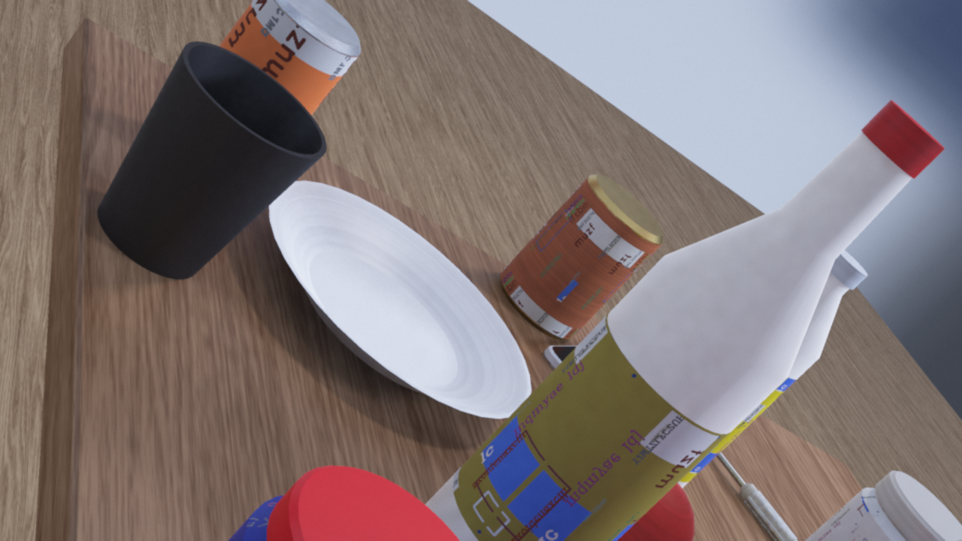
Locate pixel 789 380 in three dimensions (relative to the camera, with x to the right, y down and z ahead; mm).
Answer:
(204, 73, 861)

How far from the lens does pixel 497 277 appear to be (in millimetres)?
998

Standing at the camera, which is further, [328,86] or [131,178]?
[328,86]

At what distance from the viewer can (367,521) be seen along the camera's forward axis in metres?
0.398

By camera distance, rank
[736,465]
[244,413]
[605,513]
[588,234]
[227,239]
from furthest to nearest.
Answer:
[736,465] → [588,234] → [227,239] → [244,413] → [605,513]

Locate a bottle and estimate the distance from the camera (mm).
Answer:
(676, 360), 550 mm

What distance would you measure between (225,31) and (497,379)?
2.508 meters

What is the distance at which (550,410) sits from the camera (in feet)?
1.910

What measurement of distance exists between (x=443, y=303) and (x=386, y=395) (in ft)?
0.463

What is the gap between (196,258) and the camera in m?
0.662

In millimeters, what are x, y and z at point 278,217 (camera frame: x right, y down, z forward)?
(-118, -31, 758)

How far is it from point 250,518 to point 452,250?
59.1 centimetres

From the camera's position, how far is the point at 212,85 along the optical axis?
67.9cm

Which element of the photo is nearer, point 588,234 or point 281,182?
point 281,182

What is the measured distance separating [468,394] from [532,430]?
198 mm

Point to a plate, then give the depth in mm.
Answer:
(398, 300), 829 mm

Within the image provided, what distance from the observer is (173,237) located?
25.44 inches

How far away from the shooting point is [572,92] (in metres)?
5.489

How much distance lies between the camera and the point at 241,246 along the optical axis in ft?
2.449
